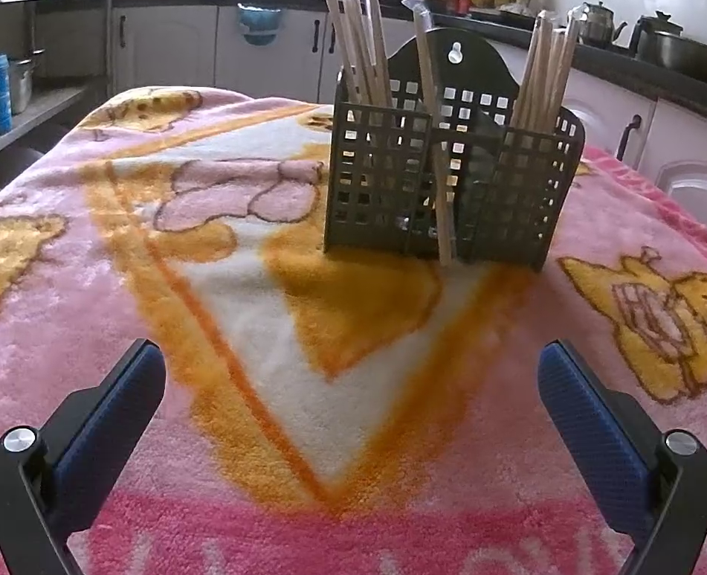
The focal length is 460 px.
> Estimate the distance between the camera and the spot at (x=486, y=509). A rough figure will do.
About 18 centimeters.
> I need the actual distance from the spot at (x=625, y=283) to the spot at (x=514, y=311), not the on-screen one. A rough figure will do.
13 centimeters
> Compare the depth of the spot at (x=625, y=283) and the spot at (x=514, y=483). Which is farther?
The spot at (x=625, y=283) is further.
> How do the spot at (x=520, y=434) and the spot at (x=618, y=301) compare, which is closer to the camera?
I'd say the spot at (x=520, y=434).
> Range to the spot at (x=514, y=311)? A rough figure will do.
That's 29 centimeters.
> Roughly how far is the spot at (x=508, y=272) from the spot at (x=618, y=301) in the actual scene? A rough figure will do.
It's about 9 centimeters.
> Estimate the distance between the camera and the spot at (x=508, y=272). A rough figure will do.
About 33 centimeters.
